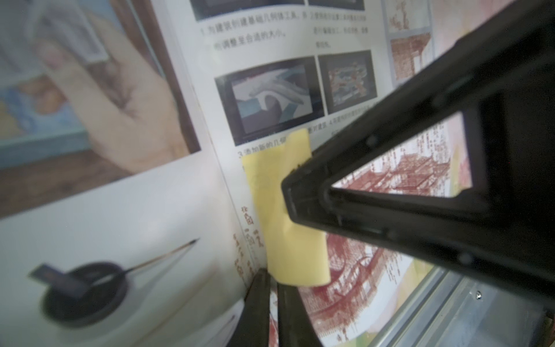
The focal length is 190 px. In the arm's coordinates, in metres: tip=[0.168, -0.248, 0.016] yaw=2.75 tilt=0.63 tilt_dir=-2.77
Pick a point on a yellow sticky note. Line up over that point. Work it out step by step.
Yellow sticky note: pixel (288, 234)
Going straight down, the gripper lands at: (274, 279)
Offset right in the image ≈ 0.005 m
Offset up in the image ≈ 0.023 m
Image right, in the arm's axes = (cos(yaw), sin(yaw)) = (cos(2.75), sin(2.75)) = (-0.924, 0.382)
Image up, in the arm's axes = (-sin(yaw), cos(yaw)) = (-0.382, -0.924)
Move = offset right × image right + offset up × image up = 0.005 × (-0.924, 0.382) + 0.023 × (-0.382, -0.924) = (-0.013, -0.019) m
Goal = tip + move = (0.168, -0.248) + (-0.013, -0.019) = (0.155, -0.267) m
Length of the move = √((-0.013)² + (-0.019)²) = 0.023 m
Lined up before moving (within 0.02 m)? 0.023 ≥ 0.02, so no
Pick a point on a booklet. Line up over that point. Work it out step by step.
Booklet: pixel (119, 228)
Going straight down, the gripper lands at: (274, 279)
Offset right in the image ≈ -0.059 m
Offset up in the image ≈ 0.034 m
Image right, in the arm's axes = (cos(yaw), sin(yaw)) = (cos(2.75), sin(2.75)) = (-0.924, 0.382)
Image up, in the arm's axes = (-sin(yaw), cos(yaw)) = (-0.382, -0.924)
Move = offset right × image right + offset up × image up = -0.059 × (-0.924, 0.382) + 0.034 × (-0.382, -0.924) = (0.042, -0.054) m
Goal = tip + move = (0.168, -0.248) + (0.042, -0.054) = (0.210, -0.302) m
Length of the move = √(0.042² + (-0.054)²) = 0.068 m
Lined up before moving (within 0.02 m)? 0.068 ≥ 0.02, so no
